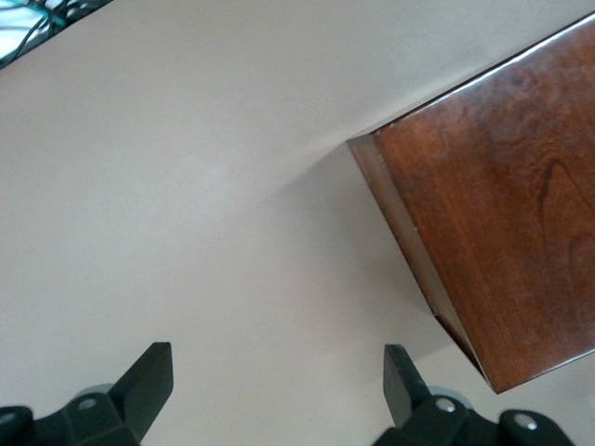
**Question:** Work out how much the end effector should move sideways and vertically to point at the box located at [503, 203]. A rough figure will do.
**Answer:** right: 9 in / up: 3 in

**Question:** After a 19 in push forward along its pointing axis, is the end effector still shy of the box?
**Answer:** no

